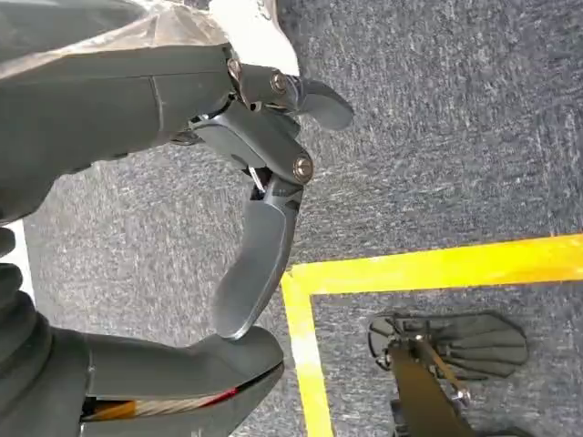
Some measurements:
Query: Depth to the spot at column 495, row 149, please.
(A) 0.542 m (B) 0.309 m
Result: A
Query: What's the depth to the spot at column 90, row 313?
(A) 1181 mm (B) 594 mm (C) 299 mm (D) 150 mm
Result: A
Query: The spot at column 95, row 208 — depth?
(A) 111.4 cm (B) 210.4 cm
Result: A
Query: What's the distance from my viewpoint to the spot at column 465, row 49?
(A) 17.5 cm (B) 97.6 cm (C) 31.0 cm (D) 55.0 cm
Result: D
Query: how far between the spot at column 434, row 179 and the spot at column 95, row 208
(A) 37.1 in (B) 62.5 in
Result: A
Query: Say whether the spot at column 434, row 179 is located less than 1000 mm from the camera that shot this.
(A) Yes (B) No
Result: A
